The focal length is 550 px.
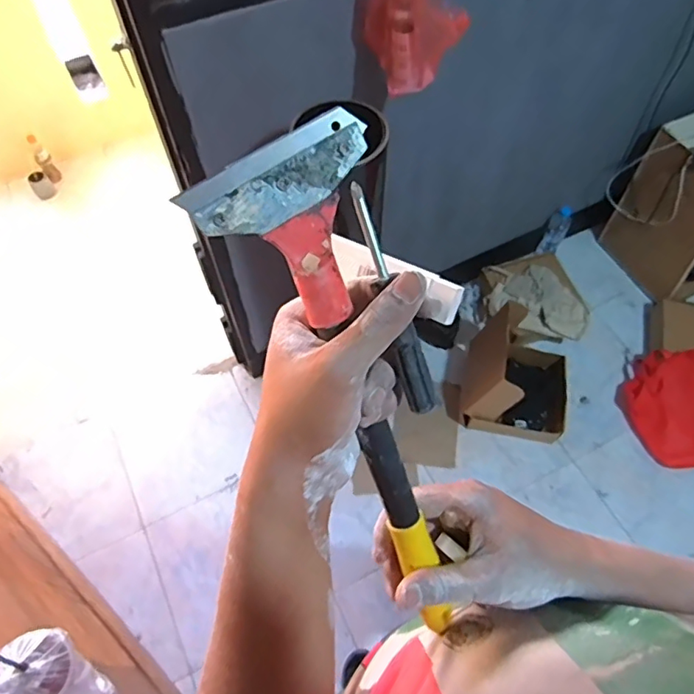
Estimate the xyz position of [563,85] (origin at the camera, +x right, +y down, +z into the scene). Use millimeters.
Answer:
(555, -672, 1422)

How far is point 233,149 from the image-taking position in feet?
3.22

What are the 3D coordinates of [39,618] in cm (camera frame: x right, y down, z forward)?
(-56.3, 49.7, 101.4)

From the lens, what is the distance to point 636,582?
1.202 feet

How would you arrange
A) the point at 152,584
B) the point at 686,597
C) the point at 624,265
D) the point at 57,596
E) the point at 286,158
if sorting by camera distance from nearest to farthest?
1. the point at 286,158
2. the point at 686,597
3. the point at 57,596
4. the point at 152,584
5. the point at 624,265

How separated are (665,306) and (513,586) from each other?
1712mm

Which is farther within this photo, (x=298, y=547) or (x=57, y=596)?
(x=57, y=596)

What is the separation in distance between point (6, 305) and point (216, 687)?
222.7cm

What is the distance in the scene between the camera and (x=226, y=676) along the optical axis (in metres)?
0.29

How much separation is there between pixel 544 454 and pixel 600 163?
2.967ft

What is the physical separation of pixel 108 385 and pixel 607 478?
155.1cm

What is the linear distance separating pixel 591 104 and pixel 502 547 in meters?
1.52

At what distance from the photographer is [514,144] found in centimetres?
155.3

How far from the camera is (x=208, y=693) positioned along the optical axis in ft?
0.97

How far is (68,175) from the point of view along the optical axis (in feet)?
7.18

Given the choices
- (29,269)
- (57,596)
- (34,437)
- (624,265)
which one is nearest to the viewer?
(57,596)

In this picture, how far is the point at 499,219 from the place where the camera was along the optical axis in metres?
1.76

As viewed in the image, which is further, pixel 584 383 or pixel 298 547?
pixel 584 383

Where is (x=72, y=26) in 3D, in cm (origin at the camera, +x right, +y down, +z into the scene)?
(-95.7, -111.6, 193.0)

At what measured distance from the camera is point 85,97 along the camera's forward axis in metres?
2.15

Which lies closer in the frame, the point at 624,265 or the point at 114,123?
the point at 624,265

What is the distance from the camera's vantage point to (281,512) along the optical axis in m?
0.30

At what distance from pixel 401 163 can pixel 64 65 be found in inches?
55.09
